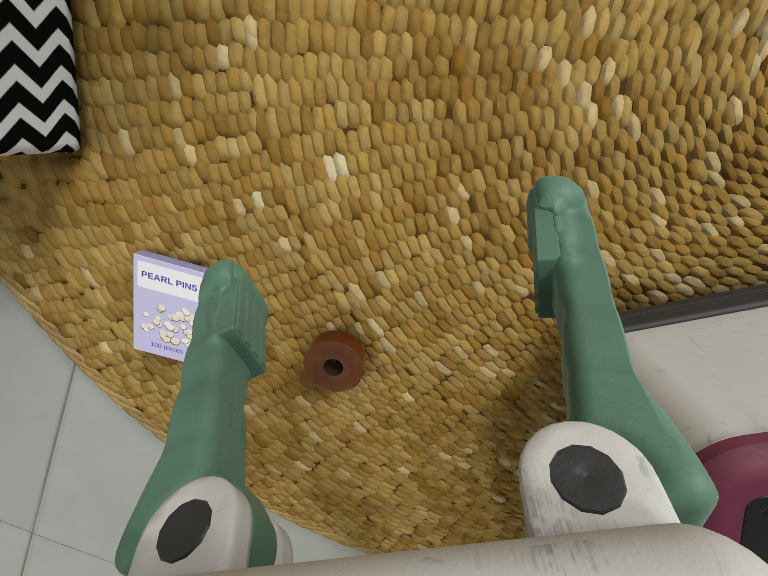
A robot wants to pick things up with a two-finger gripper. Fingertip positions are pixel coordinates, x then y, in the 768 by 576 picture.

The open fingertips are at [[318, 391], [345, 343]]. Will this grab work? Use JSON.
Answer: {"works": false, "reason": "finger_hits_object"}

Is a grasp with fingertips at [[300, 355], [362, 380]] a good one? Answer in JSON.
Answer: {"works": true}

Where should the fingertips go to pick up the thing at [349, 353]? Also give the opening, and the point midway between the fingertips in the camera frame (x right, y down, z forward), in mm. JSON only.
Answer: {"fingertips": [[303, 347], [368, 366]], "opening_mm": 90, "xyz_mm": [-64, 92, 487]}

